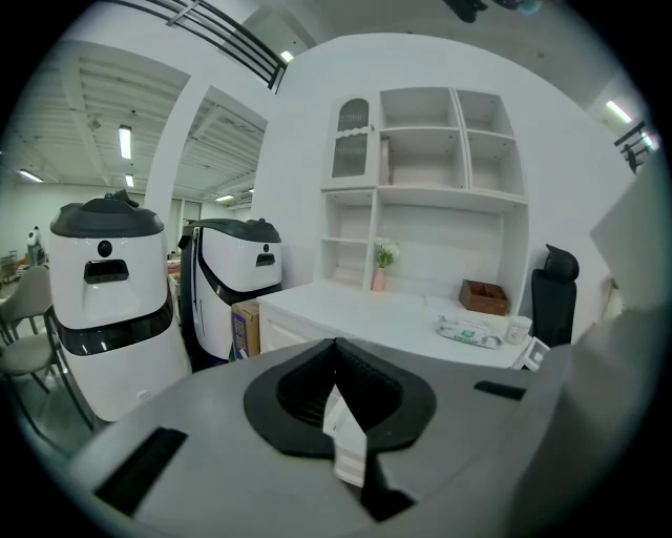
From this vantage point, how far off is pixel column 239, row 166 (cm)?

about 269.9 cm

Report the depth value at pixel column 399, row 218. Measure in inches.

about 33.5 in

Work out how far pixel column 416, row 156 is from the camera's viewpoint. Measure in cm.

about 75.8 cm

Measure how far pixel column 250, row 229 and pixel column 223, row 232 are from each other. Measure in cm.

about 15.1 cm

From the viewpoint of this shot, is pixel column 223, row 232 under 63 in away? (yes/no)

yes

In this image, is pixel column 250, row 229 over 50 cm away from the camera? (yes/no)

yes

